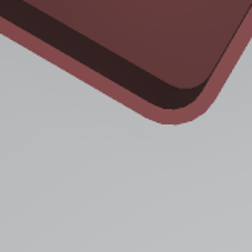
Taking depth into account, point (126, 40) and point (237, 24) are 51 mm apart.
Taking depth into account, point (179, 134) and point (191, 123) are 8 mm apart.
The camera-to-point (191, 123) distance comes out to 393 mm.
